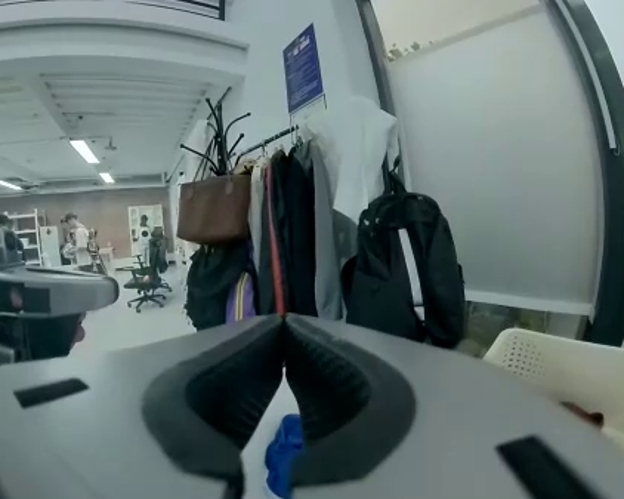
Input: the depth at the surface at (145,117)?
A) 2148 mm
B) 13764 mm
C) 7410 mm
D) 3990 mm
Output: A
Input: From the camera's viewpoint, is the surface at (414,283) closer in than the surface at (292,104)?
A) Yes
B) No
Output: A
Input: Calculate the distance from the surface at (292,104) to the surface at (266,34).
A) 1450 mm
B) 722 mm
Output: B
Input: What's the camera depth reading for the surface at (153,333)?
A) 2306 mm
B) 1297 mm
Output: A
